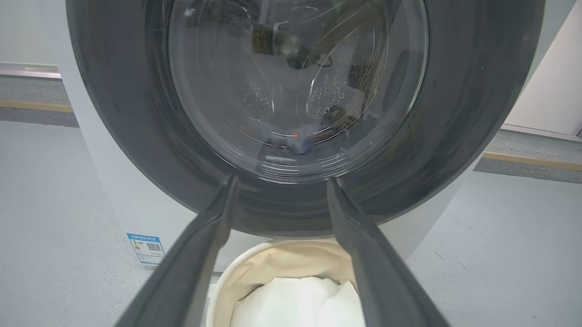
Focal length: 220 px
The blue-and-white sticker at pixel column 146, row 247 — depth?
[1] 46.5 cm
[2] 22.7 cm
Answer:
1
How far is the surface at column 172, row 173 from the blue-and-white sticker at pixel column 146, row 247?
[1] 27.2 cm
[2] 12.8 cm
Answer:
1
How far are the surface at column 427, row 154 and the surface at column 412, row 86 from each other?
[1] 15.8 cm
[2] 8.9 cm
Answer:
2
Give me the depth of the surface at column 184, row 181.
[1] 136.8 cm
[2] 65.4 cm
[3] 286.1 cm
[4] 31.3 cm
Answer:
4
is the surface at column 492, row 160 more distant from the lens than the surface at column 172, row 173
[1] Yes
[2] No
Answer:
1
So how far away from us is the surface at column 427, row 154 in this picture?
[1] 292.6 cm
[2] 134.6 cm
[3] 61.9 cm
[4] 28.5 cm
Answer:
4
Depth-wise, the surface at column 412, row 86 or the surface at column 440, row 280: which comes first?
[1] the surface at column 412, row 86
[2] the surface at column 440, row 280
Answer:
1
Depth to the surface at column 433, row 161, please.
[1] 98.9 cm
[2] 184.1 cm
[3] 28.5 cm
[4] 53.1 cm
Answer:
3
